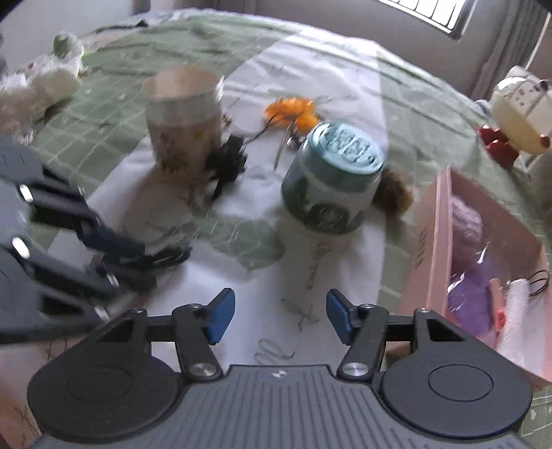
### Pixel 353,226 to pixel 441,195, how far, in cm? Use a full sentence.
Measured in 3D, the distance from pixel 353,226 to pixel 441,195 is 10.2 centimeters.

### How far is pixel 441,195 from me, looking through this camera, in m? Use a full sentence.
Pixel 441,195 appears at a camera distance of 0.221 meters.

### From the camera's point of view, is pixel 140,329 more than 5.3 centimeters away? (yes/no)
Yes

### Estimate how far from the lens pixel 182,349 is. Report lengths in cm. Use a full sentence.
In camera coordinates, pixel 182,349 has a depth of 6.1 centimeters.

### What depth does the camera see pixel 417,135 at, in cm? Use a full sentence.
Measured from the camera, pixel 417,135 is 40.0 centimeters away.

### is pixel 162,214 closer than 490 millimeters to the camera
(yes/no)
Yes

